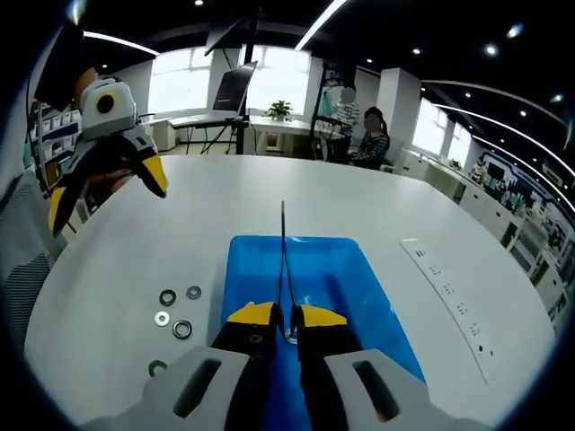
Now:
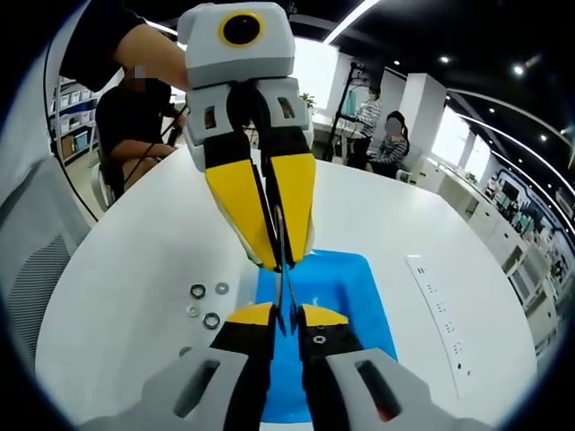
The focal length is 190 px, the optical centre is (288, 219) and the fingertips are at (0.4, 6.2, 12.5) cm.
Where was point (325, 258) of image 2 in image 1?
[311, 245]
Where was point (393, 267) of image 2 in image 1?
[388, 251]
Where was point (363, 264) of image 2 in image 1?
[354, 248]
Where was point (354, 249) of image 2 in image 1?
[343, 237]
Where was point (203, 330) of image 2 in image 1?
[174, 340]
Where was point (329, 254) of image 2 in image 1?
[315, 240]
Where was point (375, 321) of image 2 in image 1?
[377, 309]
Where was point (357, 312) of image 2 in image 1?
[354, 302]
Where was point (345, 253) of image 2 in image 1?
[332, 238]
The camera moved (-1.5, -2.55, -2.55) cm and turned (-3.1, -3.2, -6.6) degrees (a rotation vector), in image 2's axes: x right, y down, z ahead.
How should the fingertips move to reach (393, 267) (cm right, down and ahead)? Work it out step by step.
In image 1: (388, 251)
Lens distortion: too large to triangulate
Depth: about 27.8 cm
Right of the camera: about 17.6 cm
Down from the camera: about 8.1 cm
From the fingertips = (right, down, depth) - fingertips = (17.6, 8.1, 27.8) - (0.4, 6.2, 12.5) = (17.2, 1.9, 15.3) cm
Between the fingers? no
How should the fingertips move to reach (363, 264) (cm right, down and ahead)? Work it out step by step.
In image 1: (354, 248)
Lens distortion: too large to triangulate
Depth: about 20.2 cm
Right of the camera: about 8.6 cm
Down from the camera: about 5.2 cm
From the fingertips = (right, down, depth) - fingertips = (8.6, 5.2, 20.2) - (0.4, 6.2, 12.5) = (8.2, -1.0, 7.7) cm
Between the fingers? no
